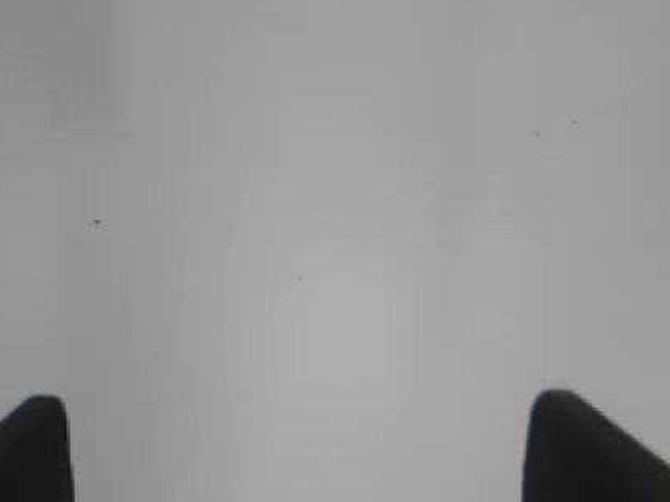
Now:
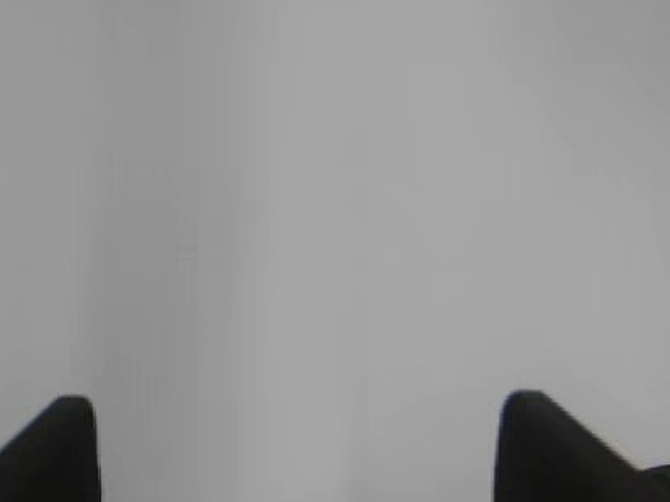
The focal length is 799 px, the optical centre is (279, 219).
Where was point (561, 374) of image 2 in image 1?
out of view
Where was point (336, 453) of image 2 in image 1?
out of view
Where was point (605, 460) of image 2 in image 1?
on the gripper
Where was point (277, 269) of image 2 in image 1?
out of view
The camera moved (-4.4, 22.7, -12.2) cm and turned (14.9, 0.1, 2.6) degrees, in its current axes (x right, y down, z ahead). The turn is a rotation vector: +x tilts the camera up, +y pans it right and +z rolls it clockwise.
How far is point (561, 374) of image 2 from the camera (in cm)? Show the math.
In image 1: out of view, so can't triangulate
Depth ≈ 34.2 cm
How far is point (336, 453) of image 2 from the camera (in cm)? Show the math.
In image 1: out of view, so can't triangulate
Depth ≈ 34.7 cm
